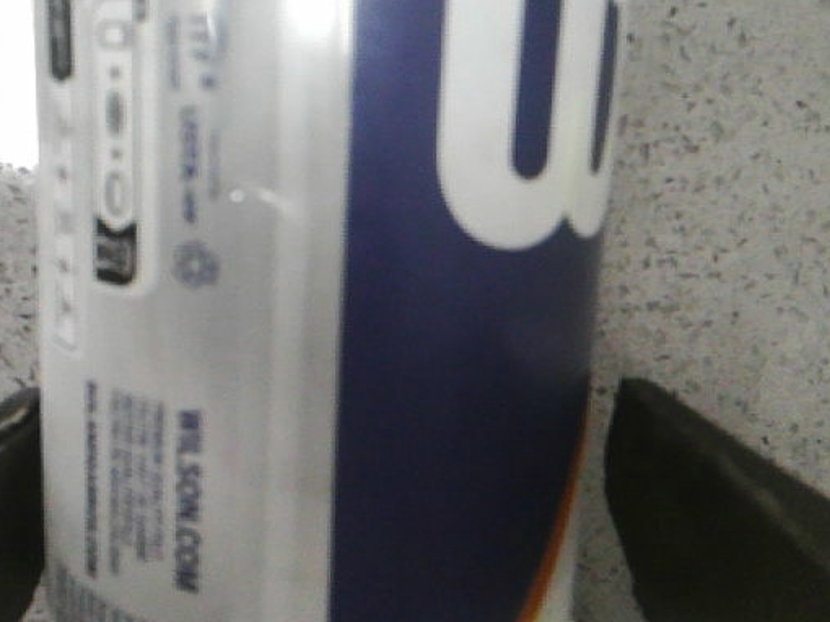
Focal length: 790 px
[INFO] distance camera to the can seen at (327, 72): 2.7 in
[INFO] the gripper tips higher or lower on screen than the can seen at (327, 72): lower
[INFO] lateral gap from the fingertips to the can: left by 0.1 in
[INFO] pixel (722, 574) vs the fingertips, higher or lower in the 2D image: lower
